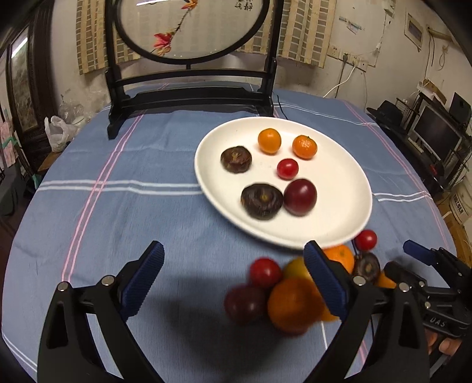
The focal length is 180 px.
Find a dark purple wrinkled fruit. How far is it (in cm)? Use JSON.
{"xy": [236, 158], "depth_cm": 23.9}
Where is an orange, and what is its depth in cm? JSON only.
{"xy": [269, 140], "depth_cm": 27.0}
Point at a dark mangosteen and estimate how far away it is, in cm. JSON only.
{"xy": [261, 200], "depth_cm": 19.1}
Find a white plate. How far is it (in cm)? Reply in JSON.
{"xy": [341, 211], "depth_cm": 21.6}
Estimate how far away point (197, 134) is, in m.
0.321
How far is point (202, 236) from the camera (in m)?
0.191
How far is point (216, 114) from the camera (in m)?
0.378
